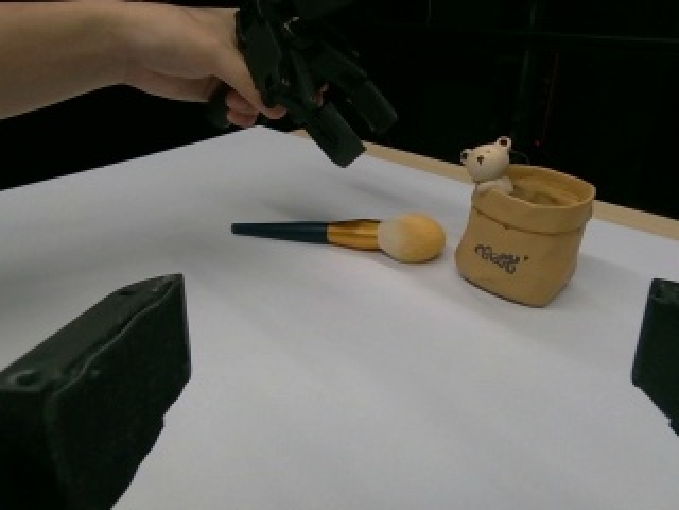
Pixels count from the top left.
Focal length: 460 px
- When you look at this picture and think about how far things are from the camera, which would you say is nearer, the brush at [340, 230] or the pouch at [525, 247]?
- the pouch
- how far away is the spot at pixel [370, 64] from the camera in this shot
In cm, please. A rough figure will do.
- 145cm
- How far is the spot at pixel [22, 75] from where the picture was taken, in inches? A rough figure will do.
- 12in
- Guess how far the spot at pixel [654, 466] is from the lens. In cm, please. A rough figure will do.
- 20cm
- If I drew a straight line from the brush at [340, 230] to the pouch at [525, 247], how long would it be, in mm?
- 152mm
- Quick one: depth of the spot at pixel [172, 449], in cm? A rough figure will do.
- 23cm
